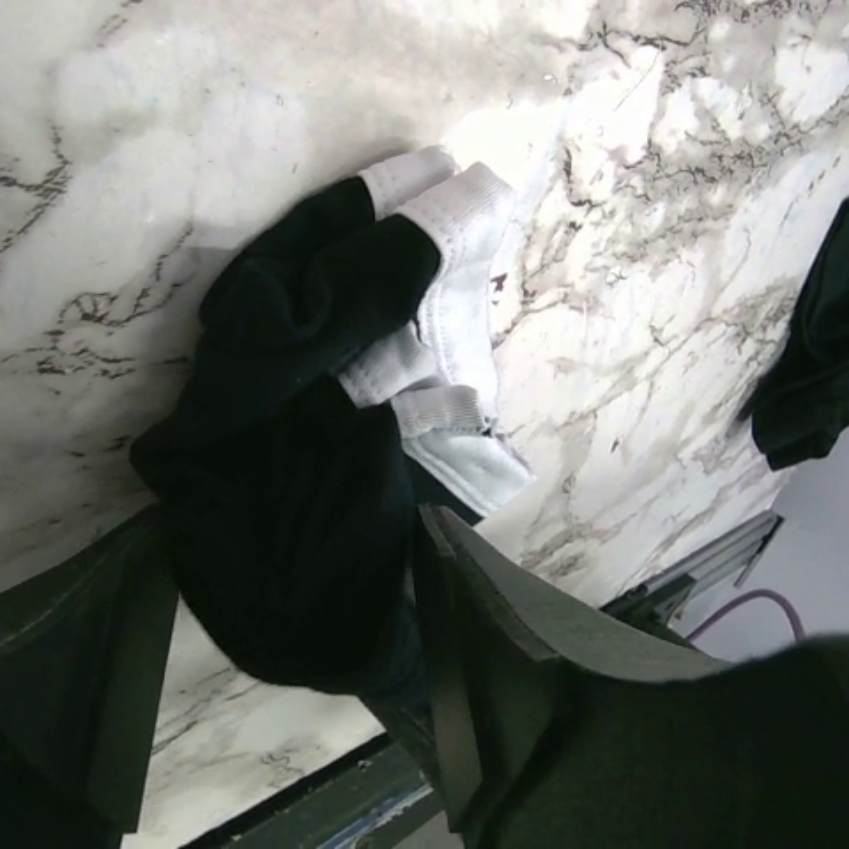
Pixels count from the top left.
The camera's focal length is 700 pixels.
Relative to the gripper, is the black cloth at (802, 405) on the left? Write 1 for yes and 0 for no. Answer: 0
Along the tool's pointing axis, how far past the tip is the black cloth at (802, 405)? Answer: roughly 179 mm
